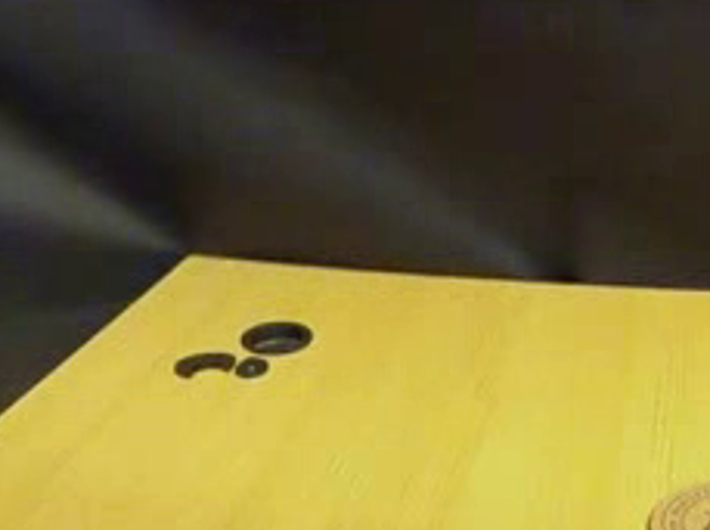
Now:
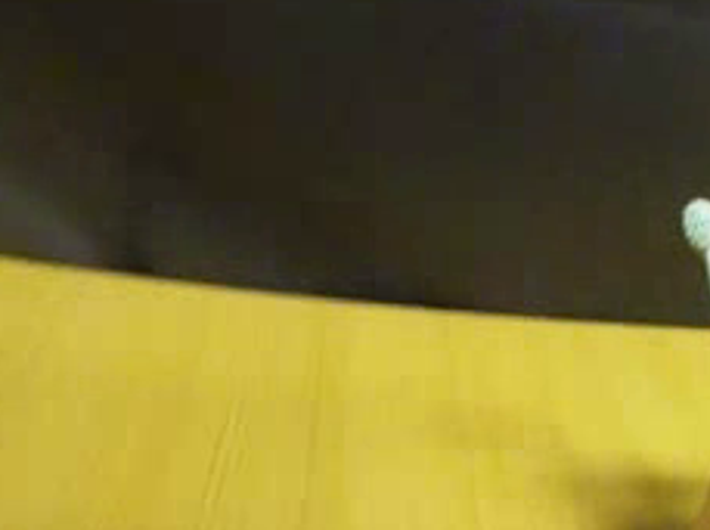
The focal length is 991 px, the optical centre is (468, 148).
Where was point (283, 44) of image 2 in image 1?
[687, 96]
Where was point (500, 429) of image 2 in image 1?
out of view
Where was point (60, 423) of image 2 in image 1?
[542, 389]
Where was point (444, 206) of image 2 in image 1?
out of view
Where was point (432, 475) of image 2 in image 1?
out of view
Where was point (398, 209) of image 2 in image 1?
out of view
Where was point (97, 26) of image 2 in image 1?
[544, 91]
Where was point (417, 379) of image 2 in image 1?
out of view
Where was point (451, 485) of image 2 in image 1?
out of view
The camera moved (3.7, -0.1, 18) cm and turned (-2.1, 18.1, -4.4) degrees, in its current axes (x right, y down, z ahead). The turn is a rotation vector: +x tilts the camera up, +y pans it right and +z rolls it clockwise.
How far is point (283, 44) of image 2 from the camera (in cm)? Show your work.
Match in image 1: (687, 96)
Lens distortion: too large to triangulate
Depth by eye ≈ 52.4 cm
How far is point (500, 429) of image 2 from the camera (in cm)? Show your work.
Match in image 1: out of view, so can't triangulate
Depth by eye ≈ 51.1 cm
